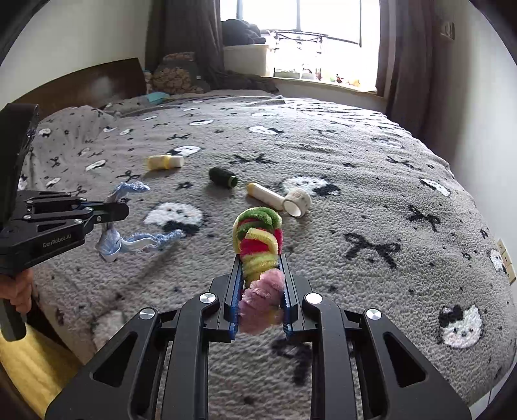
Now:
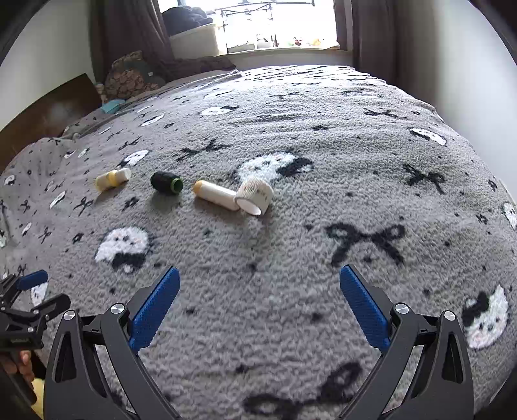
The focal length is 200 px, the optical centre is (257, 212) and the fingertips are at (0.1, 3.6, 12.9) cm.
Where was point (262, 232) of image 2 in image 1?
[299, 228]
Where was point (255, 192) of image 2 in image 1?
[300, 198]
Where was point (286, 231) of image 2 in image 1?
[316, 231]
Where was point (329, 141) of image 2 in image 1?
[355, 177]
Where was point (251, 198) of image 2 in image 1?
[297, 202]
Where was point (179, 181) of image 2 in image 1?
[236, 179]
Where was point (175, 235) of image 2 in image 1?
[229, 217]
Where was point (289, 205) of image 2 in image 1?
[320, 215]
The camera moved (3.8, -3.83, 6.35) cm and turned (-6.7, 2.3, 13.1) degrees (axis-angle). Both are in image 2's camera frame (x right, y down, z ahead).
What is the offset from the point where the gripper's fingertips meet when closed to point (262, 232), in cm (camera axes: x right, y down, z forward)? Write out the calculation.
Same point in image 1: (299, 228)
Lens distortion: small
Corrected for the turn = (299, 228) rotated by (6.7, -2.3, -13.1) degrees = (291, 196)
Shift in y = 196 - 232 = -36 px
Pixels from centre = 196 - 212 = -16 px
Depth = (focal length × move down - pixels from centre × move ahead) / shift = (200 × (-3.83) - (-16) × 6.35) / (-36) = (-766 - (-101.6)) / (-36) = -664.4 / (-36) = 18.5 cm
Right of the camera = (x - centre x) × depth / focal length = (262 - 257) × 18.5 / 200 = 0.5 cm
Down from the camera = (y - centre y) × depth / focal length = (232 - 212) × 18.5 / 200 = 1.9 cm
From the fingertips = (right, down, depth) - fingertips = (0.5, 1.9, 18.5) - (0.1, 3.6, 12.9) = (0.4, -1.7, 5.6) cm
Between the fingers? no
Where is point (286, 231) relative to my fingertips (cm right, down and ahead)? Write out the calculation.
Same point in image 1: (316, 231)
Lens distortion: small
Corrected for the turn = (316, 231) rotated by (6.7, -2.3, -13.1) degrees = (307, 195)
Shift in y = 195 - 231 = -36 px
Pixels from centre = 195 - 212 = -17 px
Depth = (focal length × move down - pixels from centre × move ahead) / shift = (200 × (-3.83) - (-17) × 6.35) / (-36) = (-766 - (-107.95)) / (-36) = -658.05 / (-36) = 18.3 cm
Right of the camera = (x - centre x) × depth / focal length = (286 - 257) × 18.3 / 200 = 2.7 cm
Down from the camera = (y - centre y) × depth / focal length = (231 - 212) × 18.3 / 200 = 1.7 cm
From the fingertips = (right, down, depth) - fingertips = (2.7, 1.7, 18.3) - (0.1, 3.6, 12.9) = (2.6, -1.9, 5.4) cm
Between the fingers? no
